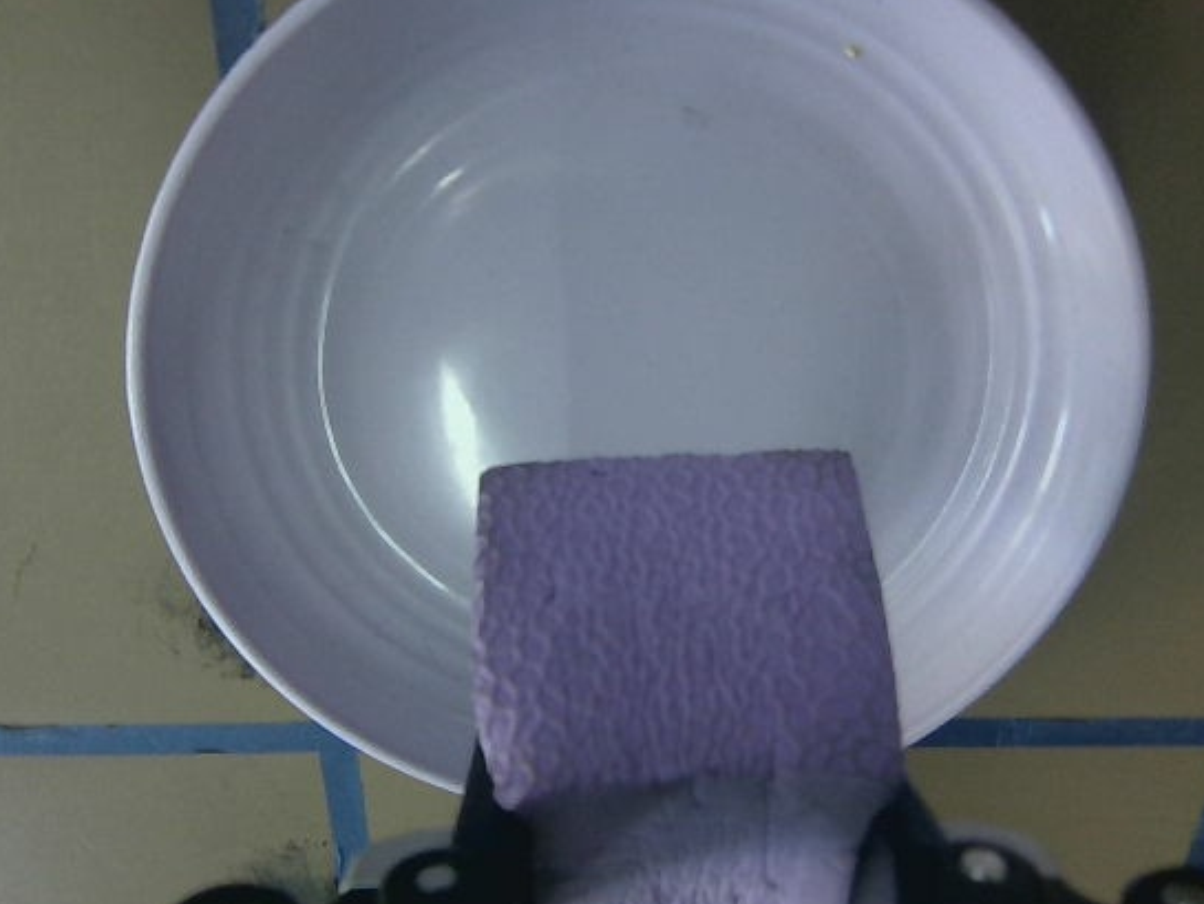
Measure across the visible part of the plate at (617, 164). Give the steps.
True size ≈ 19.2 cm
Opposite edges: (129, 374), (1140, 271)
Size in pixels = √((1140 - 129)² + (374 - 271)²) = 1016 px
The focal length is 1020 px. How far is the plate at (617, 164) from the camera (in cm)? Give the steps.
Depth = focal length × true size / size in pixels = 1020 × 19.2 / 1016 = 19.3 cm
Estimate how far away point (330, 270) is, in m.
0.208
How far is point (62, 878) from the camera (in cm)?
28.6
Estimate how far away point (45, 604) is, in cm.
24.9
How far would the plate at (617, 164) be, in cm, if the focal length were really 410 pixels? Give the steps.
Depth = focal length × true size / size in pixels = 410 × 19.2 / 1016 = 7.7 cm
